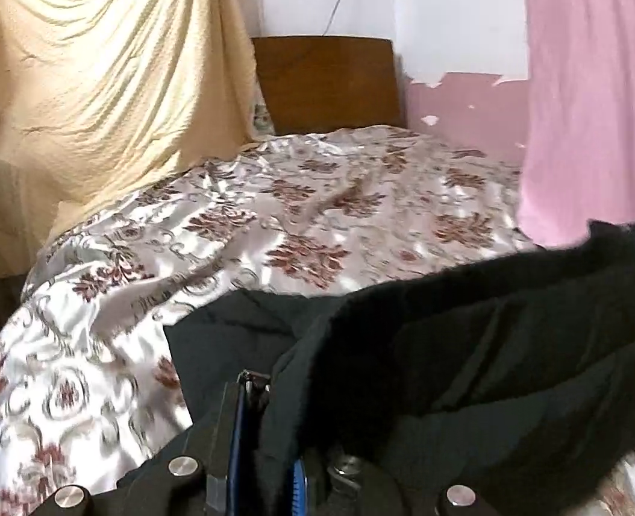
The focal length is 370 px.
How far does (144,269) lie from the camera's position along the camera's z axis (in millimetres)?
582

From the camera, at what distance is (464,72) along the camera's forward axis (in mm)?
1373

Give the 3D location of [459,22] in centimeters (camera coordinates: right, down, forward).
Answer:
(64.9, -102.4, 128.6)

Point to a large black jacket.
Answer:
(496, 362)

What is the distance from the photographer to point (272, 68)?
61.38 inches

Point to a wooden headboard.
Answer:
(326,84)

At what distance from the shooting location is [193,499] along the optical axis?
2.45 inches

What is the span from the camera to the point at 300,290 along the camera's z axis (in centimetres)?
59.6

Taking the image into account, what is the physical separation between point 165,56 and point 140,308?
1.08 meters

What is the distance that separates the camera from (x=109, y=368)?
390mm

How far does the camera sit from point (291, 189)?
1.05 metres

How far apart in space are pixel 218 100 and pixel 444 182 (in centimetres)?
94.8

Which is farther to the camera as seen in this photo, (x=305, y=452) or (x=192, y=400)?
(x=192, y=400)

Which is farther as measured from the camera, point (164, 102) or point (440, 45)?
point (440, 45)

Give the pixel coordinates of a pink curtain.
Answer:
(629, 90)

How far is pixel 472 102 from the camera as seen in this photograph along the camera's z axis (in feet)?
4.51

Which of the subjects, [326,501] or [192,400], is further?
[192,400]

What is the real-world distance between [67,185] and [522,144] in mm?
1545

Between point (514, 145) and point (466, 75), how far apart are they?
15.94 inches

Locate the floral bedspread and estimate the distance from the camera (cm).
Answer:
[326,216], 86.9 cm

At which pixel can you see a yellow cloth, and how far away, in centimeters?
(105,79), 106.1 centimeters

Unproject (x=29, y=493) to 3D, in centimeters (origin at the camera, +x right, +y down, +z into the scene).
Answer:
(-26.6, 21.9, 21.6)
